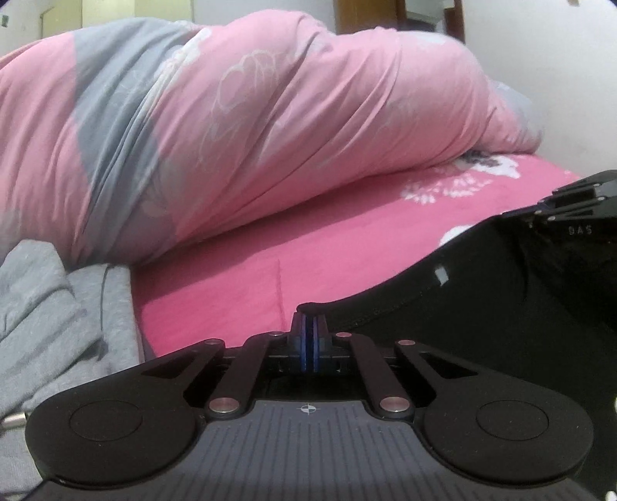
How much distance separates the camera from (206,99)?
0.632 feet

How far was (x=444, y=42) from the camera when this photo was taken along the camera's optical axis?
387 millimetres

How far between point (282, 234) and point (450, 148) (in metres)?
0.323

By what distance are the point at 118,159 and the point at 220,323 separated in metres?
0.150

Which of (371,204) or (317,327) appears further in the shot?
(371,204)

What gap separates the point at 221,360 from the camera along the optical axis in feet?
0.288

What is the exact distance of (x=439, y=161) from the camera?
0.441m

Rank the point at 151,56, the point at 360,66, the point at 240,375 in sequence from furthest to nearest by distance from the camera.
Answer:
the point at 360,66 → the point at 151,56 → the point at 240,375

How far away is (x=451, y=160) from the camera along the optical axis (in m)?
0.468

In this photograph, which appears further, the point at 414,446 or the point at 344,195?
the point at 344,195

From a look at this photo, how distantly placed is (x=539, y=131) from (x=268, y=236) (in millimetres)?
888

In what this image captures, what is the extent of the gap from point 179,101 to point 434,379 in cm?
23.3

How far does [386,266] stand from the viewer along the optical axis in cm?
25.0

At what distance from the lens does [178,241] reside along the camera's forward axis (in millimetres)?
260

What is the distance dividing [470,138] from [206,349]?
535 millimetres

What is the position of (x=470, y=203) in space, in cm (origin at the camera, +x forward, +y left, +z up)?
(35.0, -21.7, 6.7)

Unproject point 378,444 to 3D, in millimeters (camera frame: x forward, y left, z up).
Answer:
(49, -14, -40)

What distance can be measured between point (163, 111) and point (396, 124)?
0.809ft

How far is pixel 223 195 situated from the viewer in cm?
24.9

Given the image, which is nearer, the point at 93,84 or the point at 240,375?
the point at 240,375

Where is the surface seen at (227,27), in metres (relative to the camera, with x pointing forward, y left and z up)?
(0.212, 0.082, 0.221)

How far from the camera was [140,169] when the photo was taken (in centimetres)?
18.9

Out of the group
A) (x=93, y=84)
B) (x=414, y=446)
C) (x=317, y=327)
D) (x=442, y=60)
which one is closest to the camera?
(x=414, y=446)
